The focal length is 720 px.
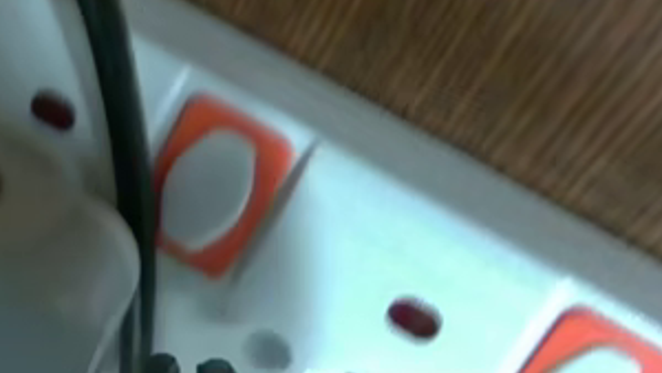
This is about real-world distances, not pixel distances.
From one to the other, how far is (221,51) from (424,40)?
0.094 feet

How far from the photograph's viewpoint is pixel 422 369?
0.10m

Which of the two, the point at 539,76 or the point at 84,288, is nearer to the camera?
the point at 84,288

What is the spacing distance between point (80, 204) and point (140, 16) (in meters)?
0.03

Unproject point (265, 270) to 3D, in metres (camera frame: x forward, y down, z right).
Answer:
(0.098, 0.011, -0.009)

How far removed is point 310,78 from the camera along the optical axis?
0.10 metres

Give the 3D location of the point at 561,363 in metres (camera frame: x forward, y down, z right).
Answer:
(0.097, 0.022, 0.028)

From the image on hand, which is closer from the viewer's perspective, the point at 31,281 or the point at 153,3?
the point at 31,281

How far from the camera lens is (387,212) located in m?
0.09

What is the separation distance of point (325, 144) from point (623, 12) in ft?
0.14

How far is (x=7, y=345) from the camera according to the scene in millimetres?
73

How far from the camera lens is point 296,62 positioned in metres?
0.11

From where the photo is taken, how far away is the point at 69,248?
3.11 inches

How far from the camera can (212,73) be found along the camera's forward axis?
91mm

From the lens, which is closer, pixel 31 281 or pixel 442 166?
pixel 31 281

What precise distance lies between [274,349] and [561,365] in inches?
1.44

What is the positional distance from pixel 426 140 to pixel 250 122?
29 mm

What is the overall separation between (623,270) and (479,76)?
31 millimetres

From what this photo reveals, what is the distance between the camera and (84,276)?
0.08 m

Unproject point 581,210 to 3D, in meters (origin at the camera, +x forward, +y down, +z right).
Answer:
(0.112, 0.003, 0.035)

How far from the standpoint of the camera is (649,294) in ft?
0.33
